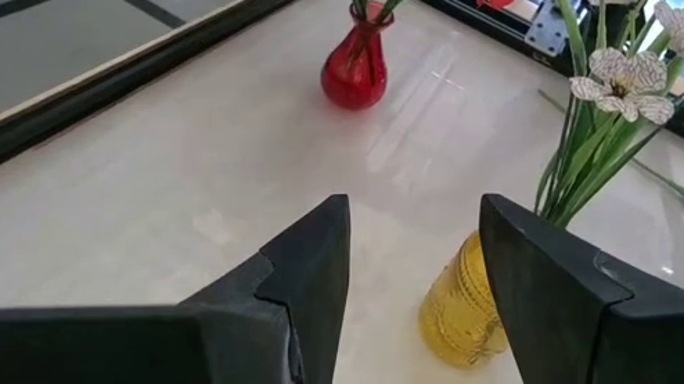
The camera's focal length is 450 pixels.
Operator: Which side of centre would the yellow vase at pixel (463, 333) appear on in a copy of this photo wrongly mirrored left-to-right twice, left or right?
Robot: right
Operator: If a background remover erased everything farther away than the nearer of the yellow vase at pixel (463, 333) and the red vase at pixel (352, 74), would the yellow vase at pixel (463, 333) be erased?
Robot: no
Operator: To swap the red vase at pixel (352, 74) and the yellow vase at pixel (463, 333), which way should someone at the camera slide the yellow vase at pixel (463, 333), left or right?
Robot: left
